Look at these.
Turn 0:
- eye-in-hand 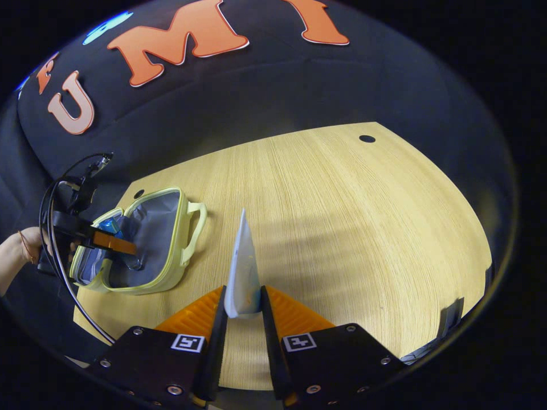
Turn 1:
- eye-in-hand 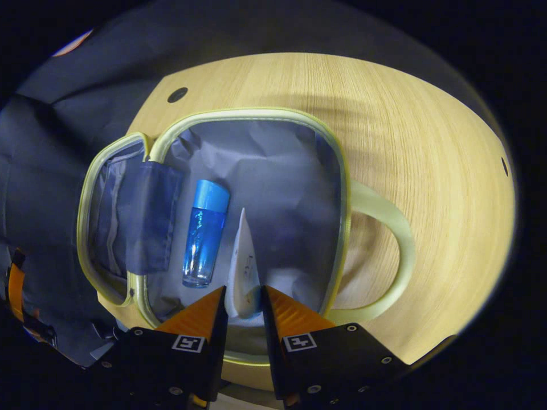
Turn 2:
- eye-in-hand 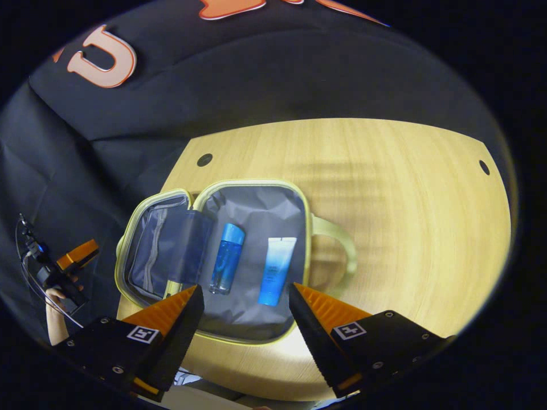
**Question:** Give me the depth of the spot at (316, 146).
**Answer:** 41.9 cm

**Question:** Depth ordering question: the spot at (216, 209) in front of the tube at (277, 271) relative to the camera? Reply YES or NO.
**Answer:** NO

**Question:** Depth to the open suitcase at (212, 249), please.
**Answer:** 32.9 cm

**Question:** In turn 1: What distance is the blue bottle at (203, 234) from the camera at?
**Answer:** 19.0 cm

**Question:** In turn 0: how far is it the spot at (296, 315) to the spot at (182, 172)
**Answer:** 65.9 cm

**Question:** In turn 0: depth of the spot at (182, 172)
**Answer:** 60.9 cm

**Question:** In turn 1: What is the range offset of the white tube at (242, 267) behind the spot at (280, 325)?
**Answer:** 3.6 cm

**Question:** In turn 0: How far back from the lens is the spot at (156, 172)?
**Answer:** 65.4 cm

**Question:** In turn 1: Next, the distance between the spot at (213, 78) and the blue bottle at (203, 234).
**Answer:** 35.0 cm

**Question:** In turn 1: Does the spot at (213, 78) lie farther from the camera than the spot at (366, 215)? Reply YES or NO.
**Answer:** YES

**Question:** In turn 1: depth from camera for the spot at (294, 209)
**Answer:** 19.6 cm

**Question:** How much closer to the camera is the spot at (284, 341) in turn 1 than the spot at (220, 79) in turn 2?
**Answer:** 25.0 cm

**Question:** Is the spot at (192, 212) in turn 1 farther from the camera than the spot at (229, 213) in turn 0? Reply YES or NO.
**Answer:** NO

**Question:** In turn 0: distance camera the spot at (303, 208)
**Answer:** 40.3 cm

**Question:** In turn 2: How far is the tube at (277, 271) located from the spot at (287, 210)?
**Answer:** 12.4 cm

